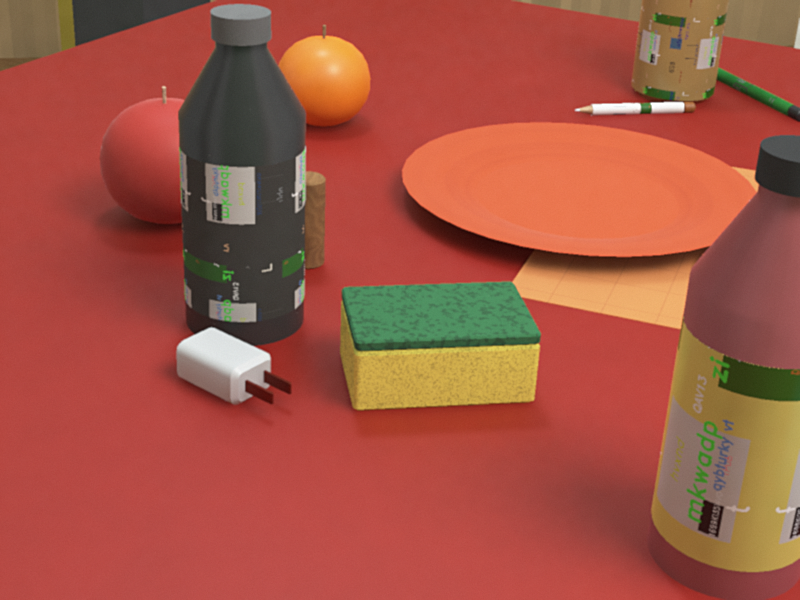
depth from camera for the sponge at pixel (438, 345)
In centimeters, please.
61.7 cm.
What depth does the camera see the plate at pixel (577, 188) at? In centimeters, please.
89.4 cm.
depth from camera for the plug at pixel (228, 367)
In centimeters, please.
62.1 cm.
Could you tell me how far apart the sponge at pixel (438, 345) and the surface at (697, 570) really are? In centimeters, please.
16.9 cm.
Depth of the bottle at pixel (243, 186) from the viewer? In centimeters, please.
64.1 cm.
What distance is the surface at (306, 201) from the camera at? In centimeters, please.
74.9 cm.
